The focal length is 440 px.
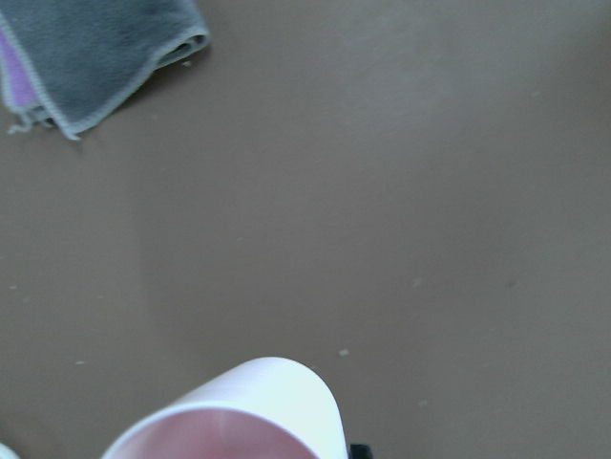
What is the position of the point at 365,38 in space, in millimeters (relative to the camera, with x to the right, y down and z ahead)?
(33, -107, 250)

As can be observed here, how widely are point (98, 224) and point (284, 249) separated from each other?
113 millimetres

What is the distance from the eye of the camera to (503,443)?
21.9cm

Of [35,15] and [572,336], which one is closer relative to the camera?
[572,336]

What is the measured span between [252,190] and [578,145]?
0.572 feet

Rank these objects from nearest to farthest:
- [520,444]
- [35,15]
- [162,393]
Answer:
[520,444] → [162,393] → [35,15]

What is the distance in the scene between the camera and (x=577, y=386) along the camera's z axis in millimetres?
216

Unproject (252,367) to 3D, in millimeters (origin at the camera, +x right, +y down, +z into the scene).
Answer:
(-27, 68, 216)

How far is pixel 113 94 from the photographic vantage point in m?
0.262

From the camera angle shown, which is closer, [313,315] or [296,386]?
[296,386]

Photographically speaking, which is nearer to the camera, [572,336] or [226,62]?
[572,336]

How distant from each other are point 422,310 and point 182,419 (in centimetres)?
12.8

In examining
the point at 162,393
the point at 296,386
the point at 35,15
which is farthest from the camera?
the point at 35,15

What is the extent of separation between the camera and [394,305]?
9.19 inches

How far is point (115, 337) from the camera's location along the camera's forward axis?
253 millimetres

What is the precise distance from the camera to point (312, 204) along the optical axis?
0.245 meters

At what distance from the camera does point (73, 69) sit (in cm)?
26.4

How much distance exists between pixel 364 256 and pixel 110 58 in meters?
0.188

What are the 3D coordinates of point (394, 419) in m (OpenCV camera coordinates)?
(0.045, 0.099, 0.228)

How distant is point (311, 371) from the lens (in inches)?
9.27

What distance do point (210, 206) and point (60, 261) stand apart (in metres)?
0.098

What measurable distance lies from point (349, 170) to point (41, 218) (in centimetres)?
18.8

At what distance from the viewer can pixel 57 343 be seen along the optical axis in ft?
0.847
